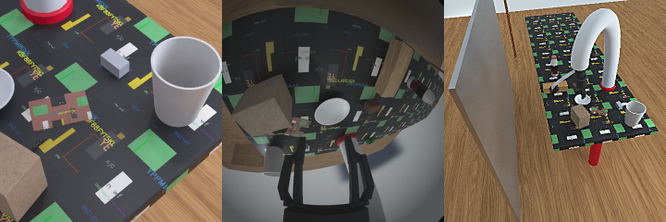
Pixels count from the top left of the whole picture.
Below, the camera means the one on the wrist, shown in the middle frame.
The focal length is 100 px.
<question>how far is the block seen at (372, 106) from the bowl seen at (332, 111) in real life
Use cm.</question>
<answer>roughly 11.2 centimeters</answer>
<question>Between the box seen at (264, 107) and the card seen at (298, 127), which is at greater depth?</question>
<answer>the card</answer>
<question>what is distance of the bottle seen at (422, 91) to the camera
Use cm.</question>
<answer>roughly 22.9 centimeters</answer>
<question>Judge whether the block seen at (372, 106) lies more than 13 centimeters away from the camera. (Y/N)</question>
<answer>Y</answer>
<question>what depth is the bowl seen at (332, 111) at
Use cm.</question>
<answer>roughly 26.0 centimeters</answer>
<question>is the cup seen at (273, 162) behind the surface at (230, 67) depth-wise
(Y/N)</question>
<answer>Y</answer>
